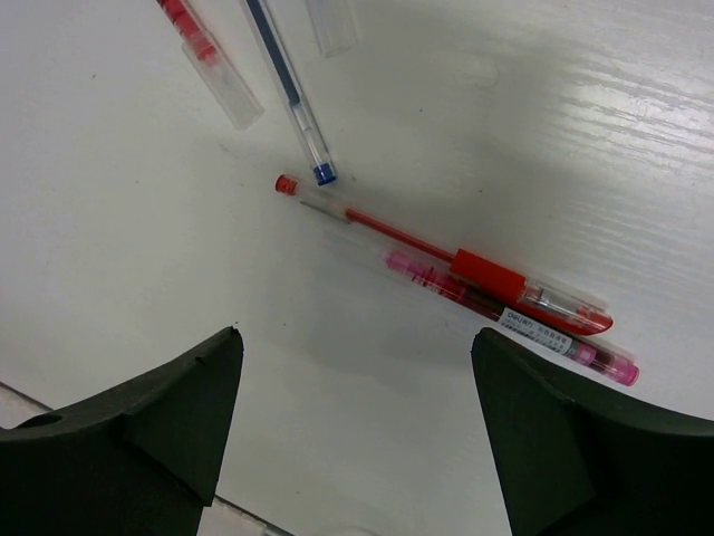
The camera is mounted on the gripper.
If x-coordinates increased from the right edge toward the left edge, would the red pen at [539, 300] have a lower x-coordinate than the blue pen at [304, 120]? yes
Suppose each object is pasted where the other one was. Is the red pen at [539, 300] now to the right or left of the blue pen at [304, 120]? left
